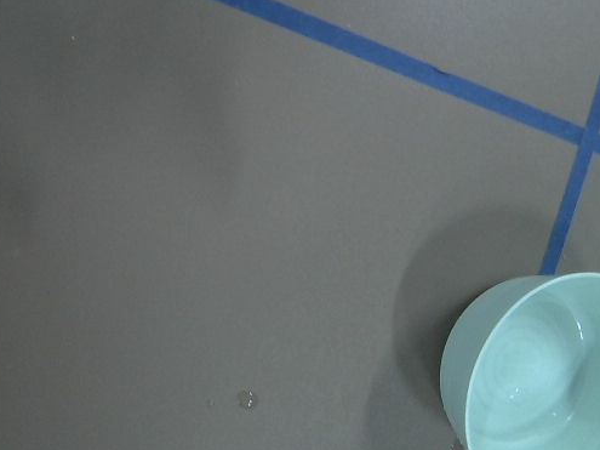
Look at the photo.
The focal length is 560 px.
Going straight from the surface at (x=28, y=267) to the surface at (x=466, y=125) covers 21.8 cm.
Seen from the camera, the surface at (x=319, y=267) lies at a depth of 27.6 cm.
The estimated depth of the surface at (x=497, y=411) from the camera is 30.3 cm.
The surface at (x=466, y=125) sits 28.7 cm from the camera.
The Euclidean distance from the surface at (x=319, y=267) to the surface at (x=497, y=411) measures 12.7 cm.
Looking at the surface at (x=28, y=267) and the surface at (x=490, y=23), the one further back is the surface at (x=490, y=23).
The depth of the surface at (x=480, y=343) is 25.5 cm.
